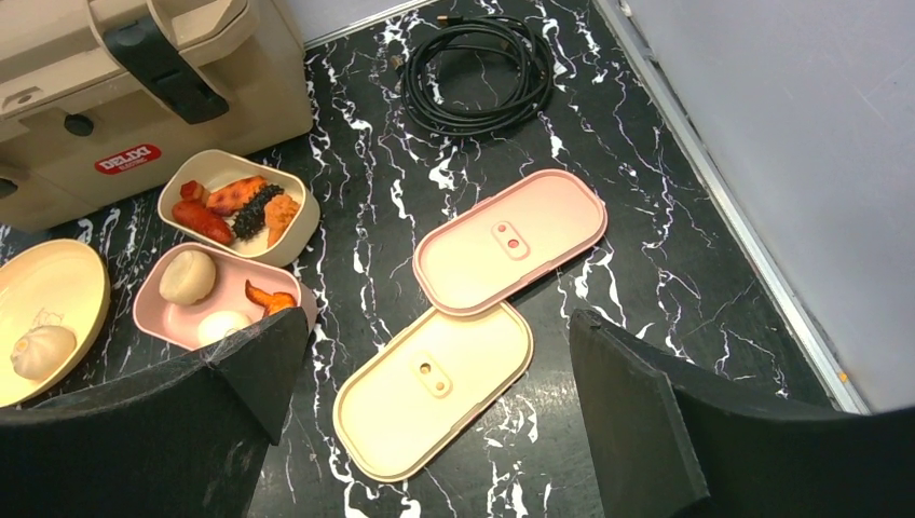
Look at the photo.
<question>Discarding the one that sits higher in the picture, which of the pink lid or the white egg near x=220, y=318 is kept?</question>
<answer>The white egg.</answer>
<question>Told to pick the object farther right in the photo, which should the robot choose: the pink lid or the white egg near x=220, y=318?</question>
<answer>The pink lid.</answer>
<question>Looking at the front of a transparency of this image, is the pink lid on the right or left of the white egg near x=220, y=318?</question>
<answer>Right.</answer>
<question>Turn the image upside down: which of the white egg near x=220, y=318 or the pink lid would now appear higher?</question>
<answer>The white egg.</answer>
<question>Does the yellow plate near x=55, y=288 appear somewhere other than left of the photo's centre?</question>
<answer>No.</answer>
